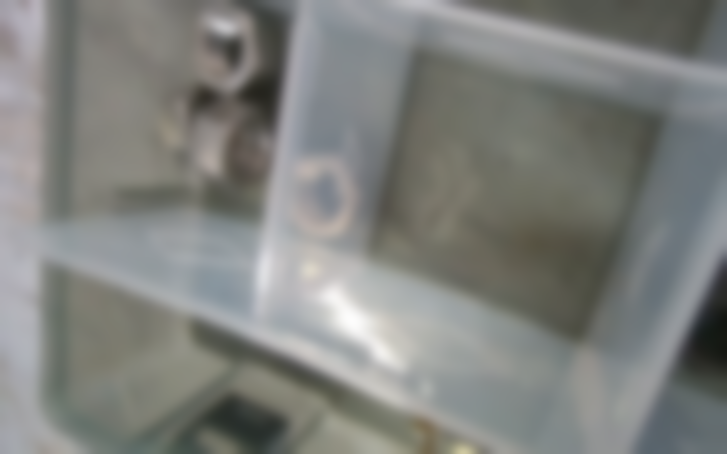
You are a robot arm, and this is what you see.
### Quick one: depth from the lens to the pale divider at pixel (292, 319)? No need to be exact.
9 cm.

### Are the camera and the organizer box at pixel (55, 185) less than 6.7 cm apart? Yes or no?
No.

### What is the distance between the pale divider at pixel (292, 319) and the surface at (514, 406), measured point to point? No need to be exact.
5 cm.

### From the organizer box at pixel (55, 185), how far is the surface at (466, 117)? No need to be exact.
11 cm.

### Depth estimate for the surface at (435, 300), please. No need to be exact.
12 cm.

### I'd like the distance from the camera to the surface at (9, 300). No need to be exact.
23 cm.

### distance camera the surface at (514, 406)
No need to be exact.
8 cm.

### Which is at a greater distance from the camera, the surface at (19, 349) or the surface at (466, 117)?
The surface at (19, 349).

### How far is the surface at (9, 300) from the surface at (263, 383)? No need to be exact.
15 cm.

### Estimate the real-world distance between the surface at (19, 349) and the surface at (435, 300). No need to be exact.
23 cm.

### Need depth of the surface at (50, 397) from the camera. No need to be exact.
14 cm.

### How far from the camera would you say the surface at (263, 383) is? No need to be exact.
17 cm.

